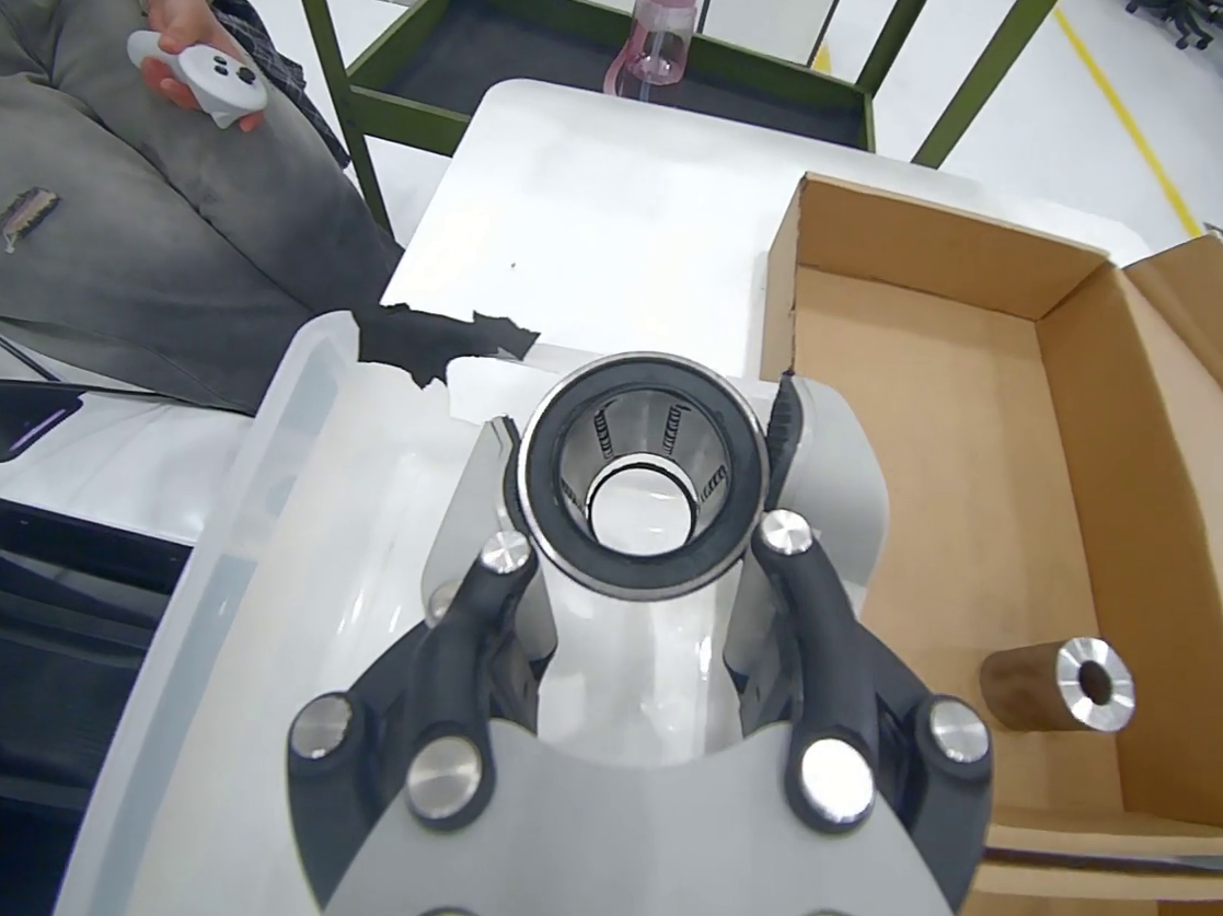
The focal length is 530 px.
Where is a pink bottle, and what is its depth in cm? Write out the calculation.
Position in the image: (650, 60)
Edges: (634, 11), (693, 30)
Span in the image = sqrt((693 - 634)^2 + (30 - 11)^2) = 62 px
Real span: about 7.4 cm
Distance = focal length * real span / span in the image = 530 * 7.4 / 62 = 63.3 cm
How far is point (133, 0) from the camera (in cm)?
41.0
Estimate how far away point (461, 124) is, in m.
0.60
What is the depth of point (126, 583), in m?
0.54
